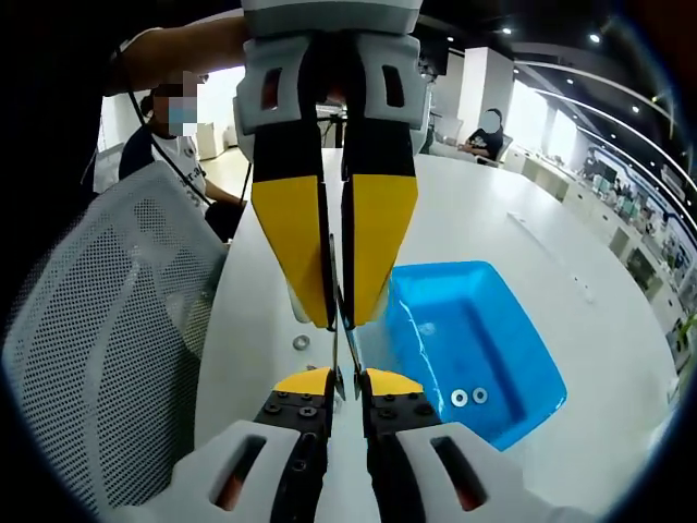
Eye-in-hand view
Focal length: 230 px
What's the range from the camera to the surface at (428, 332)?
8.1 in
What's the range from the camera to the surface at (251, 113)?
2.5 in
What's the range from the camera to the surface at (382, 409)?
2.8 in
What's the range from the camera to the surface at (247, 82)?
2.4 in
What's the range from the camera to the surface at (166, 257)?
7.3 in
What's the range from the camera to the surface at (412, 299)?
8.7 in
